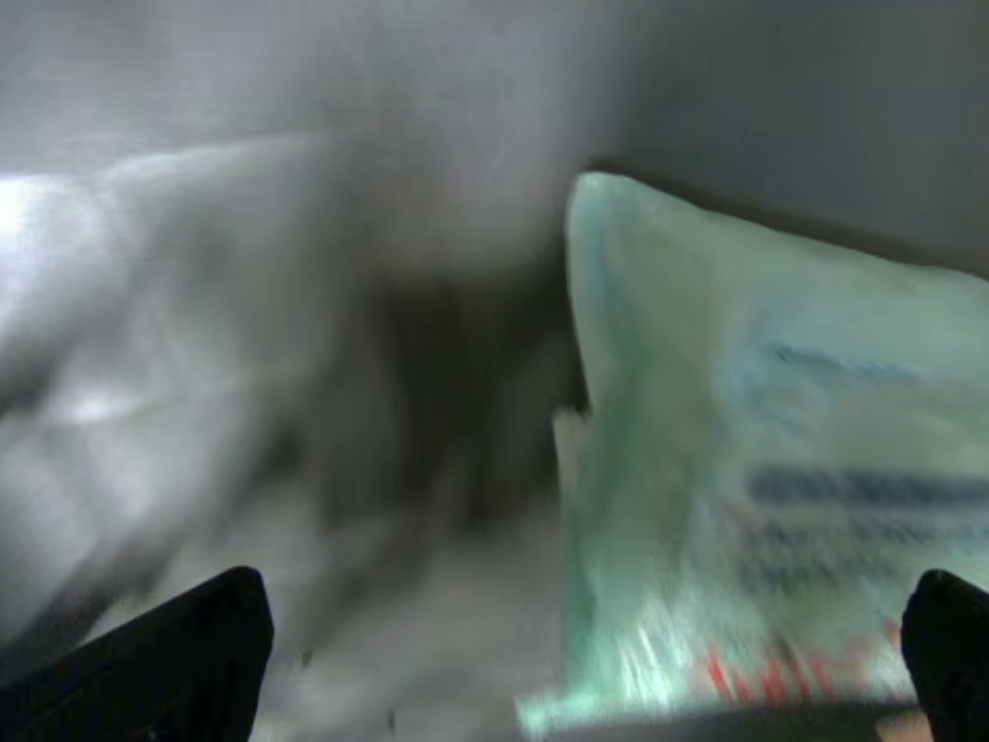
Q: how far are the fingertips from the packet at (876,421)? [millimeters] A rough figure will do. 49 millimetres
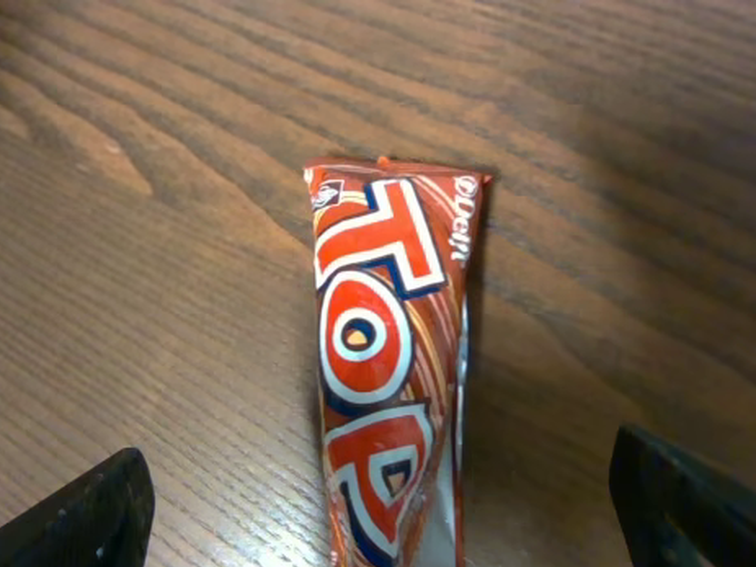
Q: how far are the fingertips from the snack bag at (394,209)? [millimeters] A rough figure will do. 69 millimetres
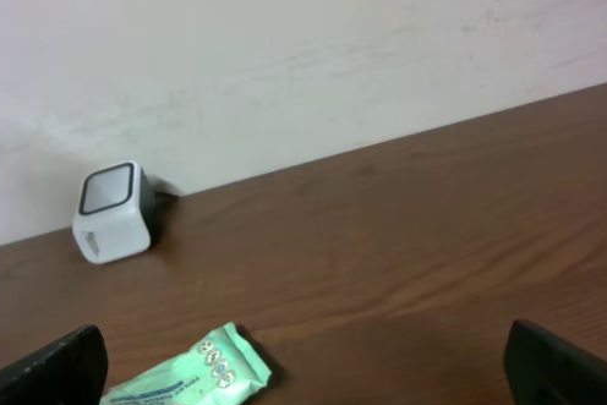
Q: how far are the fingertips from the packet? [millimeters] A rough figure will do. 211 millimetres
